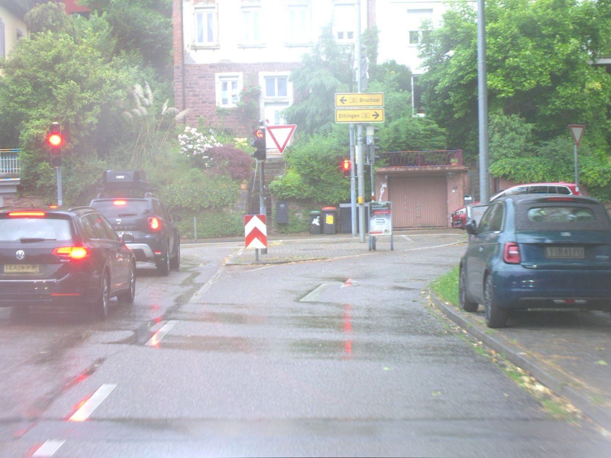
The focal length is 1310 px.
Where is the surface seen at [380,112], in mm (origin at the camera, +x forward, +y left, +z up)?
(37458, -2147, 3324)

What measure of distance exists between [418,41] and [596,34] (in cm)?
876

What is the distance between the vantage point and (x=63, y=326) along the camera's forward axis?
51.7 feet

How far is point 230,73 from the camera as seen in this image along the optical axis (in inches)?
2336

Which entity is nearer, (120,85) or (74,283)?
(74,283)

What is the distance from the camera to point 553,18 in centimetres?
5235

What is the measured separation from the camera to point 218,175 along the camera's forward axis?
52.3 m

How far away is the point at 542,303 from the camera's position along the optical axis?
14.3 metres

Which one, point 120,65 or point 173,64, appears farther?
point 173,64

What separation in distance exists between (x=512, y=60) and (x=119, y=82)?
15.6m

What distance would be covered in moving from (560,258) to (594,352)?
2197 millimetres

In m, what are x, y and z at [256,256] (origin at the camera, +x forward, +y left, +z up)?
(29.81, 1.12, -0.62)

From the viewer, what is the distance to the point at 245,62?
59304 millimetres

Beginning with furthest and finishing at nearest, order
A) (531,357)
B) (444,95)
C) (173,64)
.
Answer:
(173,64) → (444,95) → (531,357)

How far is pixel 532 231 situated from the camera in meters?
14.5

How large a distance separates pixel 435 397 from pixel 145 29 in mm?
56698

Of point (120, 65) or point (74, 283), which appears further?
point (120, 65)

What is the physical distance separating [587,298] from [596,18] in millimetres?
41449

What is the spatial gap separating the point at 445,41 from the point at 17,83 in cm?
1807

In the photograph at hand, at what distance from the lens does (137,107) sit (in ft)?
179

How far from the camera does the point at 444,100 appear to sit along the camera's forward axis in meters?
56.6

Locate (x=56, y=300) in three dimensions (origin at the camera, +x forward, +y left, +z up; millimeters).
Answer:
(15852, 3002, -856)

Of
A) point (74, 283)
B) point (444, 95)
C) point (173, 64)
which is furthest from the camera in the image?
point (173, 64)
